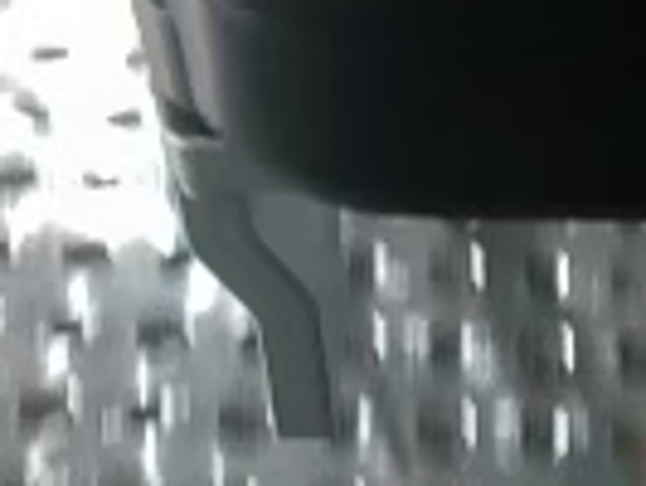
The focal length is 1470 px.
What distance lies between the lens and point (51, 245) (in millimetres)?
238

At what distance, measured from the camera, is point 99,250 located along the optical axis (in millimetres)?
237

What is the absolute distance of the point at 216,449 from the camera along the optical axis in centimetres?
21.2

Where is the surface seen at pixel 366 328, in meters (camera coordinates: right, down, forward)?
(0.007, 0.013, 0.224)

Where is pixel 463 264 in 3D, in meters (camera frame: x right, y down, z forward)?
(0.022, 0.003, 0.231)

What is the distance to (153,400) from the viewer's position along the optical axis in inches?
8.58

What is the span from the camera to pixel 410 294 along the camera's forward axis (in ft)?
0.75

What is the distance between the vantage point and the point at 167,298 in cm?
23.0

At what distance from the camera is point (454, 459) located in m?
0.21

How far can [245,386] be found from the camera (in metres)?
0.22

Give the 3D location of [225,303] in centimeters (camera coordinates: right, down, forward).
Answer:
(-1.5, 0.9, 22.9)

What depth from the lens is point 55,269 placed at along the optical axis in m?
0.23
